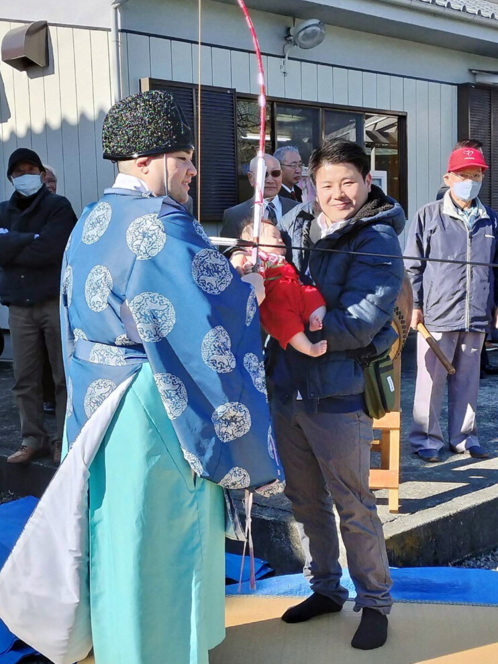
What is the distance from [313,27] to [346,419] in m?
5.16

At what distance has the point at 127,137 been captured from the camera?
223cm

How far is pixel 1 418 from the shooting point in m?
5.84

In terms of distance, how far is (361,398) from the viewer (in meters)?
2.66

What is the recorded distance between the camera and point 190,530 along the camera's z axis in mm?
2247

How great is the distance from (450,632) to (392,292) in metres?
1.34

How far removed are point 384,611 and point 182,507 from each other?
3.21 feet

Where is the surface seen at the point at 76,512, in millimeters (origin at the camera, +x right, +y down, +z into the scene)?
(-524, 548, 2225)

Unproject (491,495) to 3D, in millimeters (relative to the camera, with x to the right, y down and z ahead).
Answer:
(1312, 884, 3963)

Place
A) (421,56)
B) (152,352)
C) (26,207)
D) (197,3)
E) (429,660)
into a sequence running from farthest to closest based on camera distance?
(421,56), (197,3), (26,207), (429,660), (152,352)

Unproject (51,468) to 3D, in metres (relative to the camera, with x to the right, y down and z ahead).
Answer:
(-1.20, 0.83, 4.44)

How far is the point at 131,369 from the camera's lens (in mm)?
2210

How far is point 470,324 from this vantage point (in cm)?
463

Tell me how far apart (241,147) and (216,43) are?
3.04ft

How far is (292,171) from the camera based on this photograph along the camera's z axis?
585cm

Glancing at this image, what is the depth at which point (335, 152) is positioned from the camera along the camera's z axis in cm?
260

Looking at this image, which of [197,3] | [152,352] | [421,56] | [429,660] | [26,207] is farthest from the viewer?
[421,56]

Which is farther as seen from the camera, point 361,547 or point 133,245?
point 361,547

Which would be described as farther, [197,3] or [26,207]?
[197,3]

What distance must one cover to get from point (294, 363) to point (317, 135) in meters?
5.14

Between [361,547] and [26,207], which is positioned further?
[26,207]

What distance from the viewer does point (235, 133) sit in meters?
6.64

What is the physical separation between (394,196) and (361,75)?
53.4 inches
